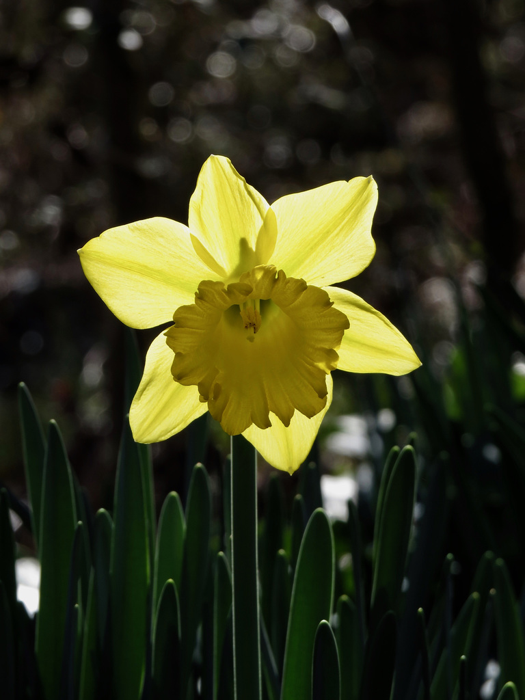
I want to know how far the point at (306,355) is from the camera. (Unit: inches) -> 11.2 in
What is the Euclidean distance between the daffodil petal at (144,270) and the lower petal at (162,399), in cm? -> 3.7 cm
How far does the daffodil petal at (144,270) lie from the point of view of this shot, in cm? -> 28.0 cm
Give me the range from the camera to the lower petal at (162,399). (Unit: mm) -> 287 mm
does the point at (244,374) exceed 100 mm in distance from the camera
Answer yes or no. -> yes
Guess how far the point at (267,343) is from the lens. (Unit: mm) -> 298 mm
